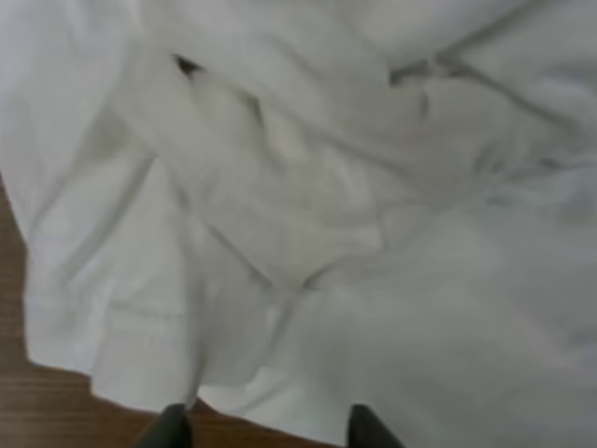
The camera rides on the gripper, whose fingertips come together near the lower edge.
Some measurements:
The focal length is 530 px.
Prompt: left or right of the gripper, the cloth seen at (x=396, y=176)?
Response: Right.

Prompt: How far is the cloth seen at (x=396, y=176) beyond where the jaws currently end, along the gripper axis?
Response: Approx. 8.4 cm.

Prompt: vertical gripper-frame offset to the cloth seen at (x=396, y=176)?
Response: Up by 1.9 cm.

